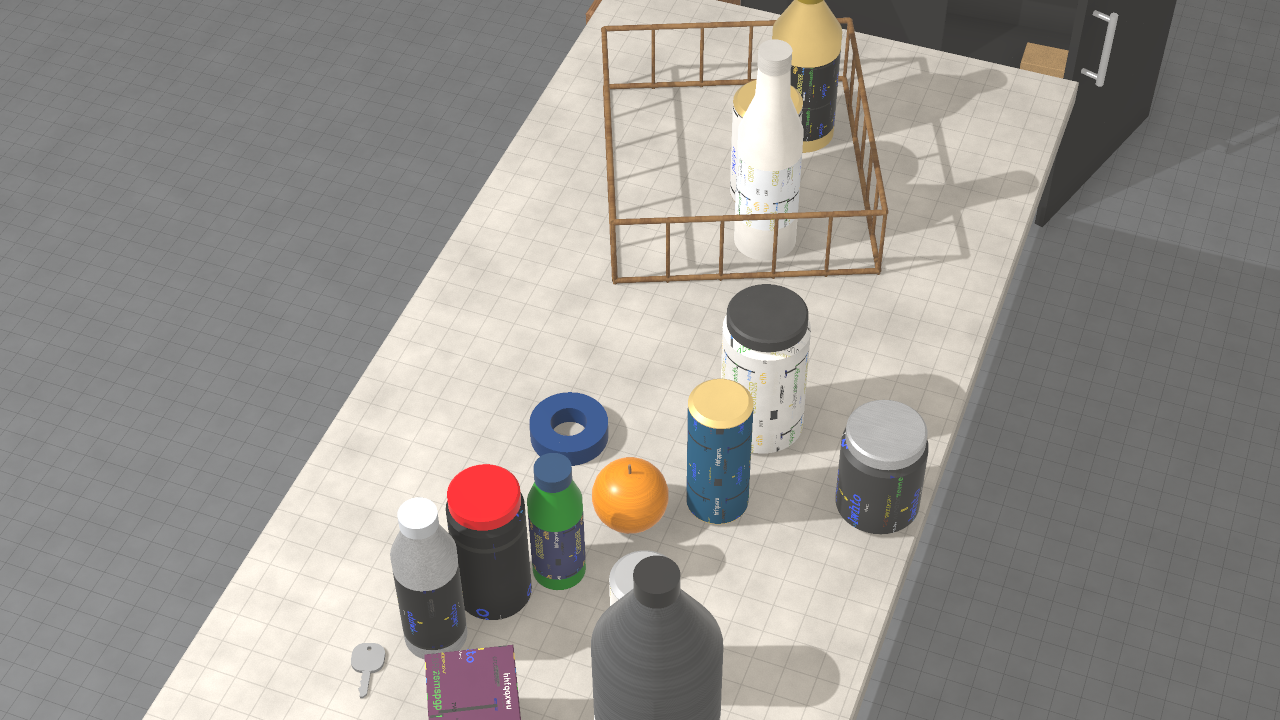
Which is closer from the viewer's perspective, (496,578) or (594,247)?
(496,578)

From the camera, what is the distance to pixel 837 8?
317.5 cm

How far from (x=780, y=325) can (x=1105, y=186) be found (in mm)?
1601

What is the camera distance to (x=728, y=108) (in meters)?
2.000

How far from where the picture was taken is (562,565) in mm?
1569

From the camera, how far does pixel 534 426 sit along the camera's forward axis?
66.44 inches

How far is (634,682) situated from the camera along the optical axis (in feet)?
4.097

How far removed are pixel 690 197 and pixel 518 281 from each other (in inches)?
7.93

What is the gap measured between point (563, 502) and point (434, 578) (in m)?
0.121

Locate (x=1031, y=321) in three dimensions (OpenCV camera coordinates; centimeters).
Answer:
(57.8, -5.7, 285.3)

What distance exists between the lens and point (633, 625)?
1238mm

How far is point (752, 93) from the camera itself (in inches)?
71.95

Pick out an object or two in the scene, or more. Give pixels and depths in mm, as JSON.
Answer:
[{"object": "bottle", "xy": [427, 581], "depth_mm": 1469}]

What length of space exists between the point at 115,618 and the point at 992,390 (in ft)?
4.091

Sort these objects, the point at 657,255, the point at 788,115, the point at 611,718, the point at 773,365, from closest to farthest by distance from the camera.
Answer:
the point at 611,718
the point at 773,365
the point at 788,115
the point at 657,255

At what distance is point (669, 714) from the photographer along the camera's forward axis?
1264mm

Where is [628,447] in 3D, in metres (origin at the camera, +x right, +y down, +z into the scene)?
(-0.010, 0.077, 1.695)

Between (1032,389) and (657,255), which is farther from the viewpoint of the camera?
(1032,389)
